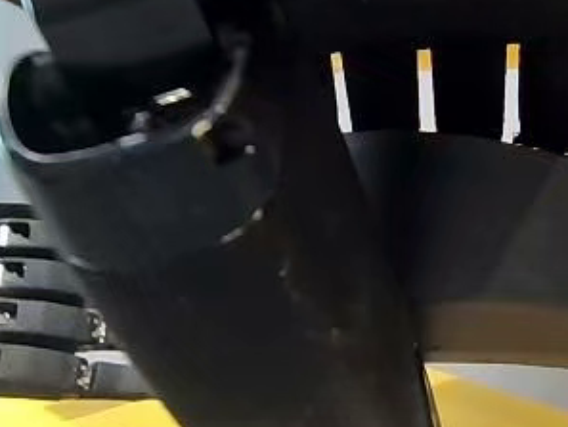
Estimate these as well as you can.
Out of the surface at x=467, y=314 and the surface at x=494, y=12, closest to the camera is the surface at x=494, y=12.
The direct distance between the surface at x=494, y=12 and the surface at x=391, y=364 works out to 2in.
distance from the surface at x=249, y=393 to the surface at x=402, y=303 is roughly 1in
